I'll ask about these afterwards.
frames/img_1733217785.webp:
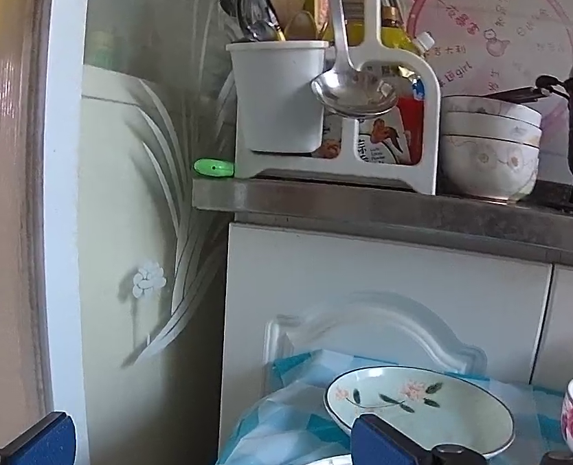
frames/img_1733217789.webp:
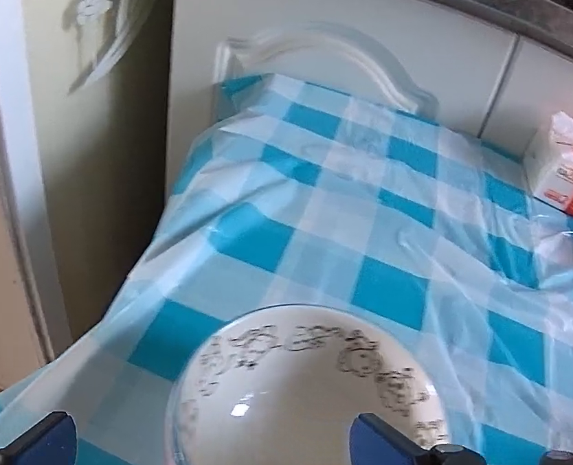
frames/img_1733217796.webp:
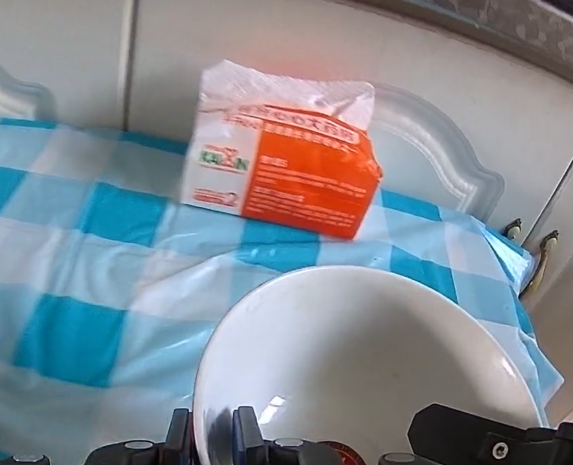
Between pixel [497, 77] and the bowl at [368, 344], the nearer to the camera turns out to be the bowl at [368, 344].
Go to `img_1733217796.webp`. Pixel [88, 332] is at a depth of 0.25 metres.
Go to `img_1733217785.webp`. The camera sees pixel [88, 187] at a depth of 0.51 metres.
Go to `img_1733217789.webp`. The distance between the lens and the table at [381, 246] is 0.39 metres.
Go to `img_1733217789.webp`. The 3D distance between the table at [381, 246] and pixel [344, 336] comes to 0.16 metres.
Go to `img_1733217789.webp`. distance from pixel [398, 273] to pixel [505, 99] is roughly 0.30 metres
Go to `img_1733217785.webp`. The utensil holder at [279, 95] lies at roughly 0.53 metres from the camera.
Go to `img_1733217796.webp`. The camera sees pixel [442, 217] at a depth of 0.43 metres.
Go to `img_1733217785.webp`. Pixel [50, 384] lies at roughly 0.42 metres from the camera.
